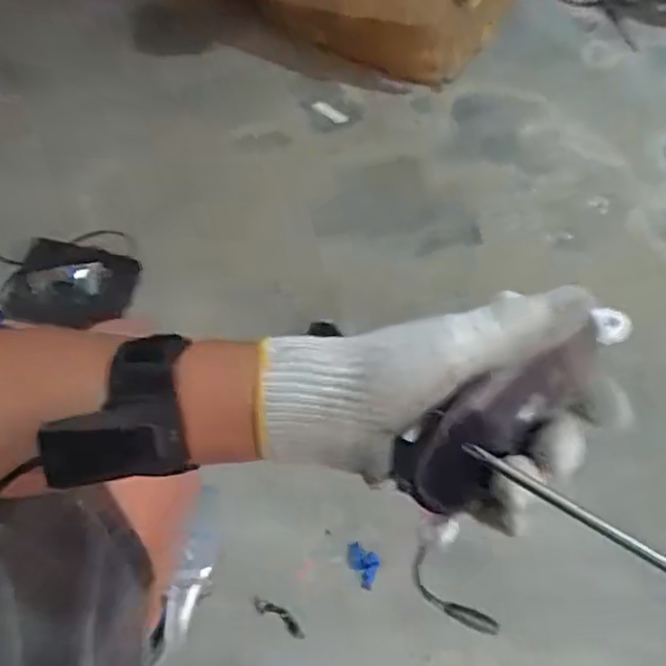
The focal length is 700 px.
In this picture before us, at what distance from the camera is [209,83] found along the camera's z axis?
141.1cm

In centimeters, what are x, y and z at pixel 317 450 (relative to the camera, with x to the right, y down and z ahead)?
(-0.8, 6.1, 36.1)

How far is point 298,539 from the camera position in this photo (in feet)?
2.92

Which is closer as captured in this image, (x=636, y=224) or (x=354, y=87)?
(x=636, y=224)

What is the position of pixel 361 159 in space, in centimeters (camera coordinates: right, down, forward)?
(5.1, -30.6, 123.6)

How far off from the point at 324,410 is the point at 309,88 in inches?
46.49

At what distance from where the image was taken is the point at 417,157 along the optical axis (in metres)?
1.23

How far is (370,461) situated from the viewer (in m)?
0.36

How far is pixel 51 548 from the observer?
41.1 cm

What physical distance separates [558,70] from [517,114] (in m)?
0.13

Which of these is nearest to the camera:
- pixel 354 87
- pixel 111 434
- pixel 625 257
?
pixel 111 434

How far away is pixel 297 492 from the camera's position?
90.8cm

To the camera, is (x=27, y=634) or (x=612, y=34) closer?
(x=27, y=634)

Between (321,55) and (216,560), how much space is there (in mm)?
959

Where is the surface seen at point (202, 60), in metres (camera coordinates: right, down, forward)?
(-0.260, -0.546, 1.399)

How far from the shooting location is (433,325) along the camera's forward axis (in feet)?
1.10

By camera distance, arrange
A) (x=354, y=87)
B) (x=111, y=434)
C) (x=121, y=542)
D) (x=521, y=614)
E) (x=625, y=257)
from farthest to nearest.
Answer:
(x=354, y=87) > (x=625, y=257) > (x=521, y=614) > (x=121, y=542) > (x=111, y=434)

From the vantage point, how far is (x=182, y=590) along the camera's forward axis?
0.77 metres

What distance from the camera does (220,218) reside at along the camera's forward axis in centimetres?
118.7

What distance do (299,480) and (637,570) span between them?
1.421 ft

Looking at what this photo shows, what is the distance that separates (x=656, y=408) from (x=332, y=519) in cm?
59.2

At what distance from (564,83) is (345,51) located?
44.5 centimetres
